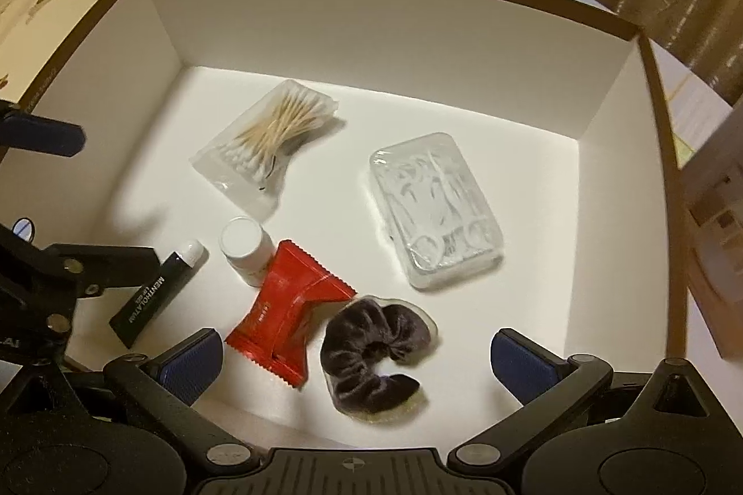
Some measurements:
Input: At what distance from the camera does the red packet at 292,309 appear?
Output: About 0.223 m from the camera.
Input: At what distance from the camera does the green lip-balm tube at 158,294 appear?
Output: About 0.249 m from the camera.
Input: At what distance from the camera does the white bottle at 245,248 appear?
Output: About 0.219 m from the camera.
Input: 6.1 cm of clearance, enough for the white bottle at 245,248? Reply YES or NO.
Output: YES.
